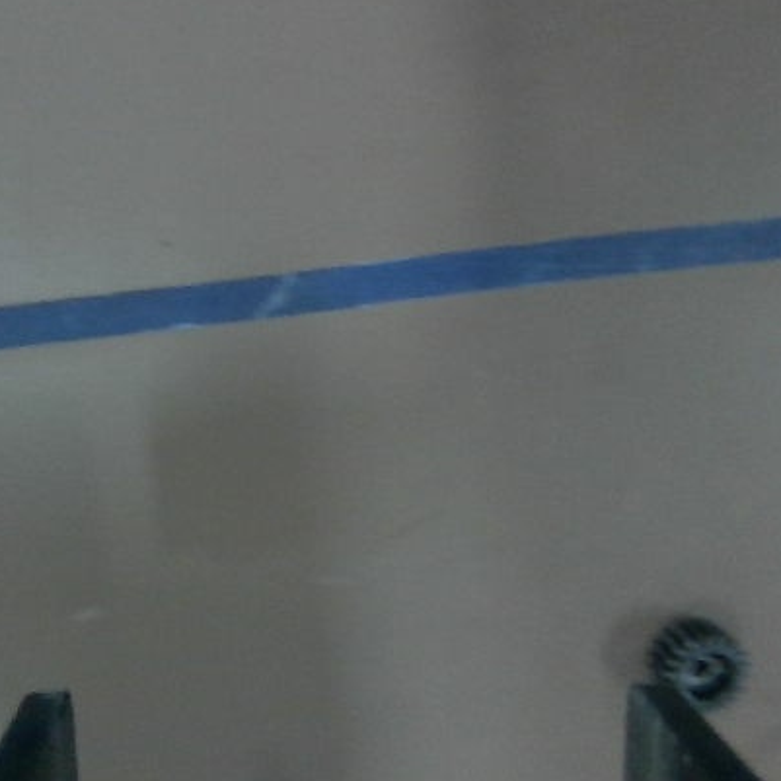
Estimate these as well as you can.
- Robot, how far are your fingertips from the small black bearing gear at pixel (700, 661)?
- The fingertips are 12.6 cm from the small black bearing gear at pixel (700, 661).
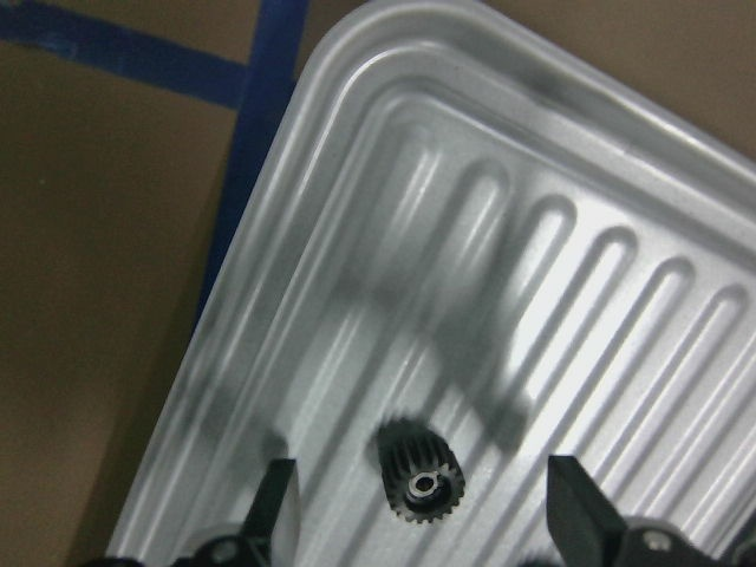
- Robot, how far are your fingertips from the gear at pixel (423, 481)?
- The fingertips are 0.8 cm from the gear at pixel (423, 481).
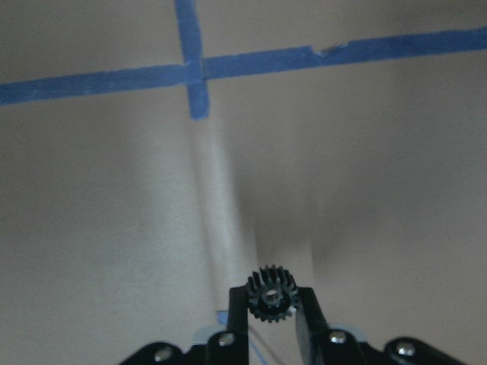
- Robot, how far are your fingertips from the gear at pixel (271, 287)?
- The fingertips are 2.0 cm from the gear at pixel (271, 287).
